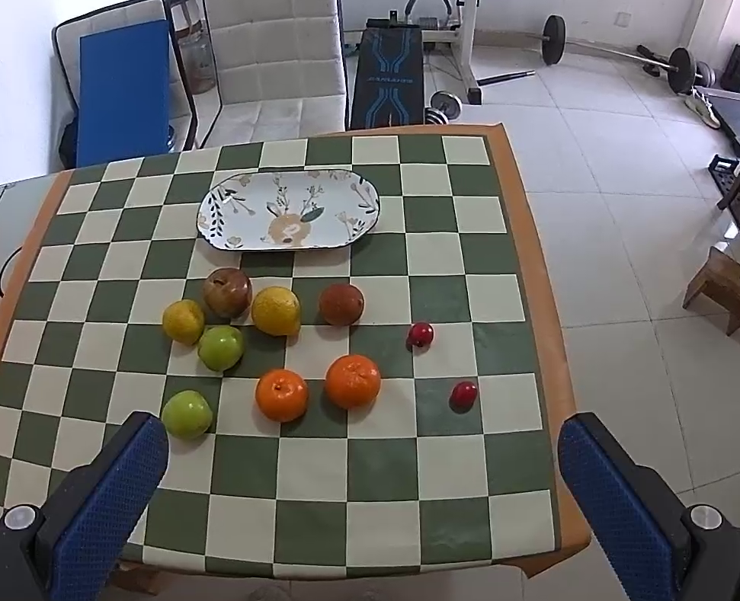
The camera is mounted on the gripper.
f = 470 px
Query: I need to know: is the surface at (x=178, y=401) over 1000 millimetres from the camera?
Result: no
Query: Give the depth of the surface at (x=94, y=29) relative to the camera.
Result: 1066 millimetres
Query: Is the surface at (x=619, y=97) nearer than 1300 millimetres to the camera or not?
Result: no
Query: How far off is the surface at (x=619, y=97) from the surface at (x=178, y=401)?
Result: 2575 millimetres
